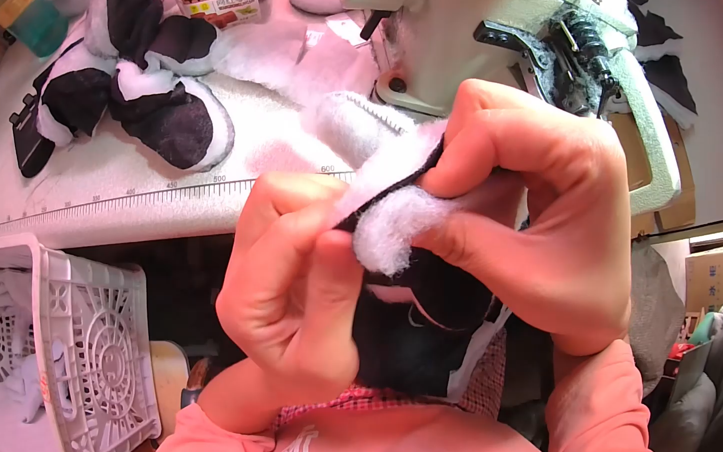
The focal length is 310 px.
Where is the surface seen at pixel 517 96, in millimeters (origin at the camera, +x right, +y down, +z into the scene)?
(57, -46, 93)

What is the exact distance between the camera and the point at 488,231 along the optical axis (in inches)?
3.79

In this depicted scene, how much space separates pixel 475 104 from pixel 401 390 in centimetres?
31.6

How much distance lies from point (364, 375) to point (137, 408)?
0.393 m

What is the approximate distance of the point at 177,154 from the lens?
8.98 inches

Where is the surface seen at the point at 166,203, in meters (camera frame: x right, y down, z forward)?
(-0.184, -0.023, 0.249)

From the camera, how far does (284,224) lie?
3.87 inches

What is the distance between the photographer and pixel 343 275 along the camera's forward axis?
0.101 m

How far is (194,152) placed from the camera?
0.758 ft

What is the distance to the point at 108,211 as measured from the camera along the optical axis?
23.6cm

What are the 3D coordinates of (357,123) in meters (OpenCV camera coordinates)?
(-0.001, -0.064, 0.185)

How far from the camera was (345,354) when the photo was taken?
0.109m

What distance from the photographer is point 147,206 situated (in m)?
0.245

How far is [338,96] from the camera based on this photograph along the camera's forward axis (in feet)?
0.632

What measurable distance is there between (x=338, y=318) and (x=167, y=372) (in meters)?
0.502
